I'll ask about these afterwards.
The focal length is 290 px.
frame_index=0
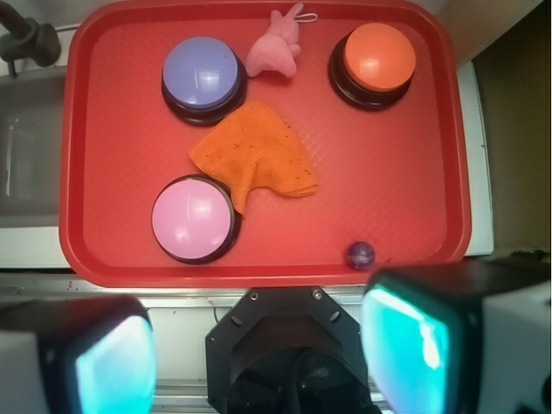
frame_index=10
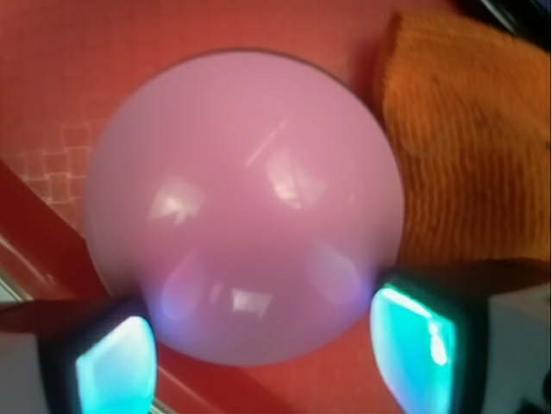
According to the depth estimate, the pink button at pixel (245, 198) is 5.6 cm from the camera.
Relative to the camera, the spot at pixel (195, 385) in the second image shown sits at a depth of 8.9 cm.
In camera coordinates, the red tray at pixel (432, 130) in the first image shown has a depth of 29.2 cm.
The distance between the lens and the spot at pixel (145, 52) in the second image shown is 8.5 cm.
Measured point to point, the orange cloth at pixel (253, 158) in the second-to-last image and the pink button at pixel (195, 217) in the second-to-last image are 7.1 cm apart.
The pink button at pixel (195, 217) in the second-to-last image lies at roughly 24.7 cm from the camera.
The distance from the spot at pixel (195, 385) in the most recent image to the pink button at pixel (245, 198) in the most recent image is 7.0 cm.
